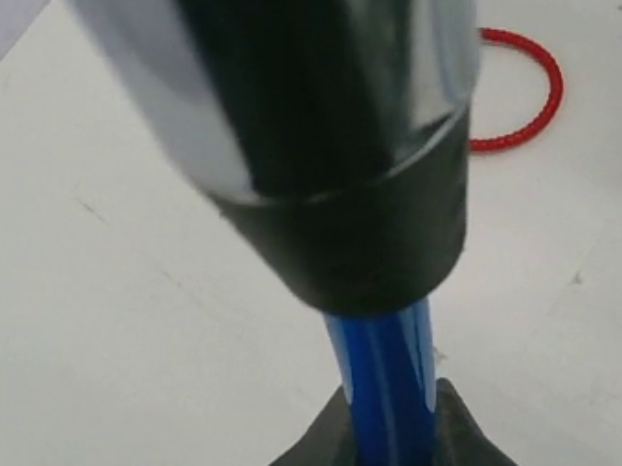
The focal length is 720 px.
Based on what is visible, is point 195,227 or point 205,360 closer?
point 205,360

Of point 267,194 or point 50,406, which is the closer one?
point 267,194

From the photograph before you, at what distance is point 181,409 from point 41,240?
0.164 meters

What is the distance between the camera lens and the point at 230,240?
14.22 inches

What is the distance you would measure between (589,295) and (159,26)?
0.754 feet

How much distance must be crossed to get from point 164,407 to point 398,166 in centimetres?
29.0

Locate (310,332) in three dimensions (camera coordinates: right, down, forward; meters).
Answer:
(0.000, 0.043, 0.311)

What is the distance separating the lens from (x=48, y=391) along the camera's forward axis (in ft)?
1.247

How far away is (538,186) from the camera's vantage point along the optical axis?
28.6 cm

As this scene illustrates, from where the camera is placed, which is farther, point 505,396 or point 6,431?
point 6,431

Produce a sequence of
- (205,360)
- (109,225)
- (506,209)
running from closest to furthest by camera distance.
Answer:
(506,209) → (205,360) → (109,225)

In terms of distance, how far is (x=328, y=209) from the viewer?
0.069 metres

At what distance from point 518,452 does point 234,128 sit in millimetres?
213

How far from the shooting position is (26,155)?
48.8cm

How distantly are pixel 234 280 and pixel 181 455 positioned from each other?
0.274ft

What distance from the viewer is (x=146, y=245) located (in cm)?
39.2

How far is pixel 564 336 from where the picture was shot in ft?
0.827

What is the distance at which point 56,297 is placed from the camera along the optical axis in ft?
1.345

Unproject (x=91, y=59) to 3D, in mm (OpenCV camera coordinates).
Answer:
(-140, -111, 500)

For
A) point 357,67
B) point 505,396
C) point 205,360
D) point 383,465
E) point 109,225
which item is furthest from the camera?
point 109,225

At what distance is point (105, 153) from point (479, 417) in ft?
0.939

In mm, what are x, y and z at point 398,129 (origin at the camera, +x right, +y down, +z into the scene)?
(8, -9, 66)

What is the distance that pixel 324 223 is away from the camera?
0.233 feet
